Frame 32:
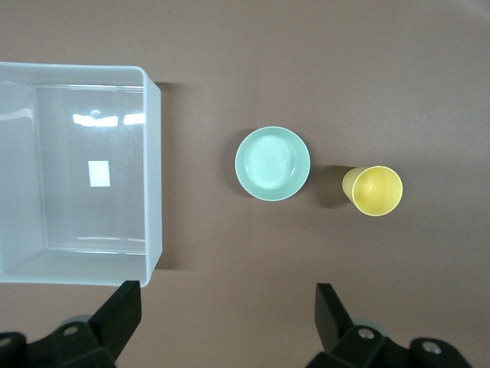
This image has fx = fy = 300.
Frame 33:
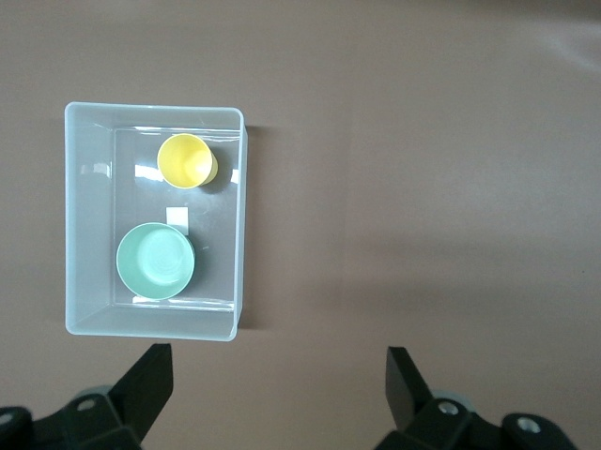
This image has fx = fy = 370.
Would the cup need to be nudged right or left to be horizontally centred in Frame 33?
right
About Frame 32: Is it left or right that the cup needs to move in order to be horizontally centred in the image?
left
